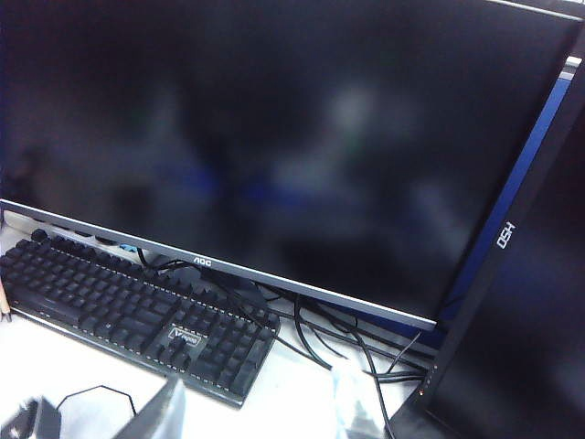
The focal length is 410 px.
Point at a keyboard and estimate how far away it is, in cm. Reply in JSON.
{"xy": [165, 325], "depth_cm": 57.6}
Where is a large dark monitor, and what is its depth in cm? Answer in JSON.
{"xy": [324, 148], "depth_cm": 44.6}
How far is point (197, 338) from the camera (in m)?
0.566
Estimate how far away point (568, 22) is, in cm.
35.2
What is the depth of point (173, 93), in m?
0.450
